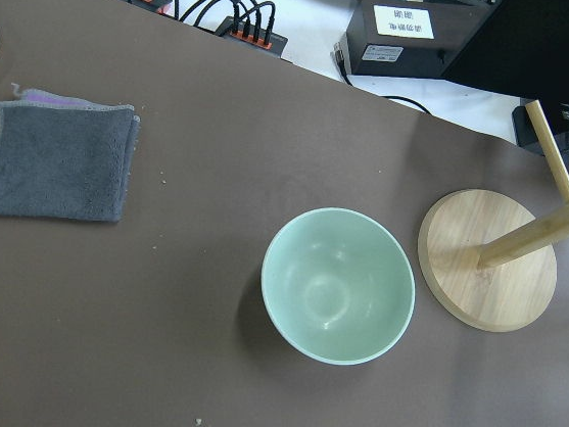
Q: quick one: does the wooden disc move right or left to get to the grey cloth at pixel 61,152?
(a) left
(b) right
A: (a) left
Q: For grasp planning: is the width of the pale green bowl at pixel 336,277 more than 0.09 m?
(a) No
(b) Yes
A: (b) Yes
Q: which direction does the wooden stand at pixel 486,251 need to be dragged to reach the pale green bowl at pixel 336,277, right or left?
(a) left
(b) right
A: (a) left
Q: which way does the grey cloth at pixel 61,152 move in the image to get to the wooden disc, up or down?
(a) down
(b) up
A: (a) down
Q: Direction in the image for moving the grey cloth at pixel 61,152 to the wooden stand at pixel 486,251? Pick up or down.
(a) down
(b) up
A: (a) down
Q: To drag the pale green bowl at pixel 336,277 across to the grey cloth at pixel 61,152, does it go up or down in the image?
(a) up
(b) down
A: (a) up
